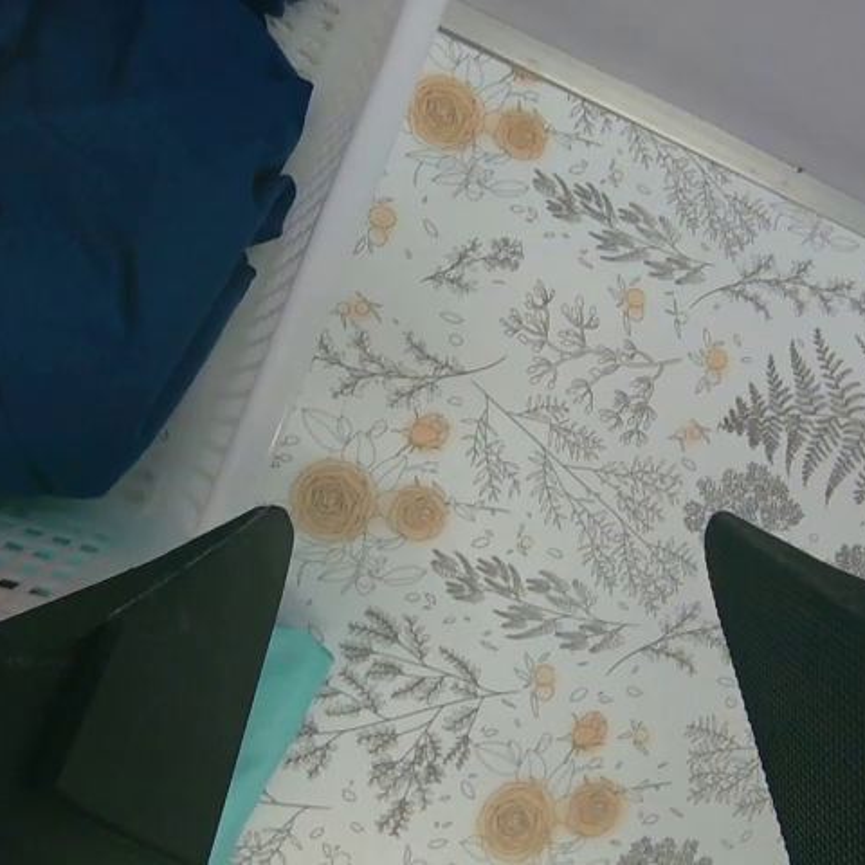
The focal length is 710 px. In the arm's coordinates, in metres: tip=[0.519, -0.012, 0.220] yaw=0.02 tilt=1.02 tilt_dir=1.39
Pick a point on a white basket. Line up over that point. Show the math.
White basket: at (11, 557)
Where the gripper would land: (371, 520)
Offset right in the picture: about -0.132 m
Offset up in the picture: about -0.013 m
Picture right, in the arm's axes = (cos(yaw), sin(yaw)) = (cos(0.02), sin(0.02)) = (1.000, 0.020)
Picture up, in the arm's axes = (-sin(yaw), cos(yaw)) = (-0.020, 1.000)
Move = offset right * picture right + offset up * picture up = -0.132 * (1.000, 0.020) + (-0.013) * (-0.020, 1.000) = (-0.132, -0.016) m
Target = tip + move = (0.519, -0.012) + (-0.132, -0.016) = (0.387, -0.028) m
Length of the move = sqrt((-0.132)^2 + (-0.016)^2) = 0.133 m
Lined up already (within 0.02 m)? 0.133 >= 0.02, so no
